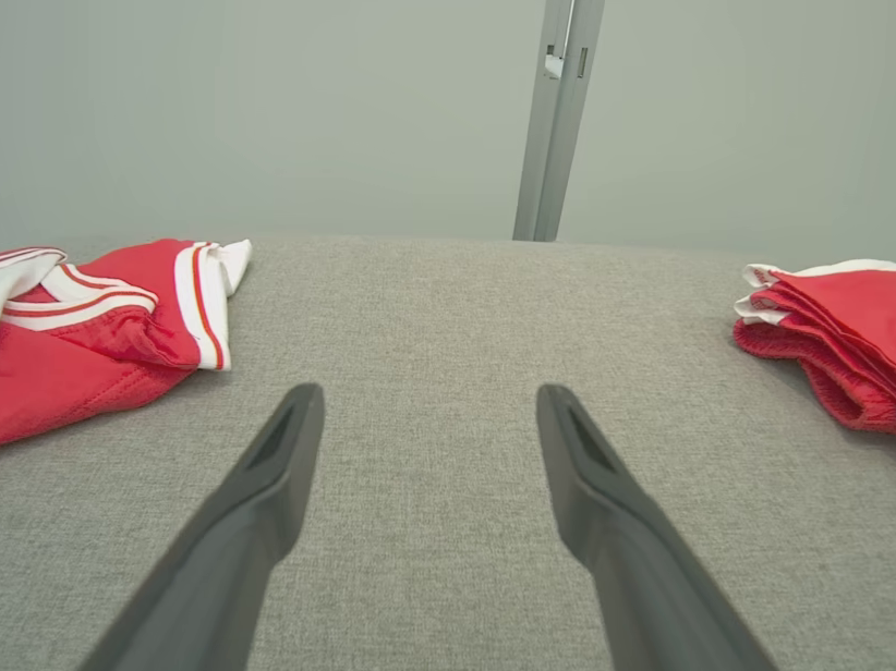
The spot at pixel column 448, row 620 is 0.0 cm above the table.
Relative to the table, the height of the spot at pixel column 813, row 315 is 3.4 cm.
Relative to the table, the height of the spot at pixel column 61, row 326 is 2.4 cm.
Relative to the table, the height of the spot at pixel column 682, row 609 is 12.9 cm.
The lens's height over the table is 19.1 cm.
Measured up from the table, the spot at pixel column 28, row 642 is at 0.0 cm.
